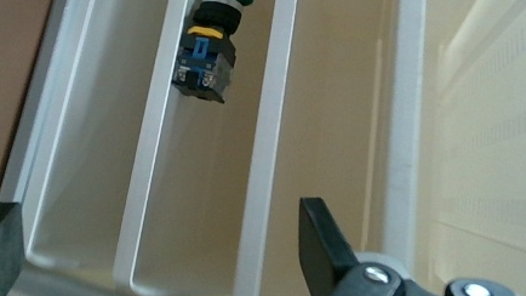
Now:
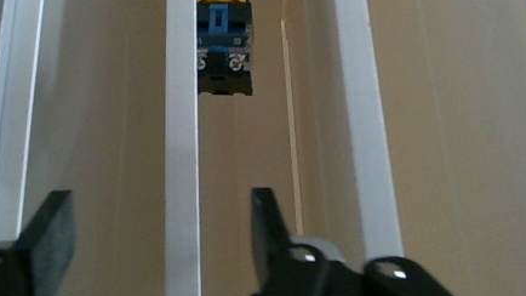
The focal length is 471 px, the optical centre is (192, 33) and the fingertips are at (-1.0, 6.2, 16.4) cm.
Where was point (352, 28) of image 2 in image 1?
[273, 72]
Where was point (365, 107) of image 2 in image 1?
[268, 128]
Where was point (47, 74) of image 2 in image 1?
[89, 68]
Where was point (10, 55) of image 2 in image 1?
[62, 55]
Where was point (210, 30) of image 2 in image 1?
[193, 55]
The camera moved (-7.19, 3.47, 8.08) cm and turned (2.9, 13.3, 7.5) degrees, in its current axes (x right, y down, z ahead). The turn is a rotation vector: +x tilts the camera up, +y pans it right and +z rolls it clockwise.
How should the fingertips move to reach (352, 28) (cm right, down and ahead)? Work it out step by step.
Match in image 1: (273, 72)
Lens distortion: small
With the camera's turn undone = (273, 72) rotated by (-2.9, -13.3, -7.5) degrees = (169, 92)
Shift in x = 169 - 352 = -183 px
Pixels from centre = 169 - 192 = -23 px
Depth = (focal length * move right - pixels from centre * move ahead) / shift = (471 * (-7.19) - (-23) * 8.08) / (-183) = (-3386.49 - (-185.84)) / (-183) = -3200.65 / (-183) = 17.5 cm
Right of the camera = (x - centre x) * depth / focal length = (352 - 192) * 17.5 / 471 = 5.9 cm
Down from the camera = (y - centre y) * depth / focal length = (28 - 33) * 17.5 / 471 = -0.2 cm
Offset = (right, down, depth) - fingertips = (5.9, -0.2, 17.5) - (-1.0, 6.2, 16.4) = (6.9, -6.4, 1.1) cm
Between the fingers? no
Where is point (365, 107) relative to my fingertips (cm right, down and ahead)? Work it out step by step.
Match in image 1: (268, 128)
Lens distortion: small
With the camera's turn undone = (268, 128) rotated by (-2.9, -13.3, -7.5) degrees = (172, 148)
Shift in x = 172 - 365 = -193 px
Pixels from centre = 172 - 192 = -20 px
Depth = (focal length * move right - pixels from centre * move ahead) / shift = (471 * (-7.19) - (-20) * 8.08) / (-193) = (-3386.49 - (-161.6)) / (-193) = -3224.89 / (-193) = 16.7 cm
Right of the camera = (x - centre x) * depth / focal length = (365 - 192) * 16.7 / 471 = 6.1 cm
Down from the camera = (y - centre y) * depth / focal length = (107 - 33) * 16.7 / 471 = 2.6 cm
Offset = (right, down, depth) - fingertips = (6.1, 2.6, 16.7) - (-1.0, 6.2, 16.4) = (7.1, -3.6, 0.3) cm
Between the fingers? no
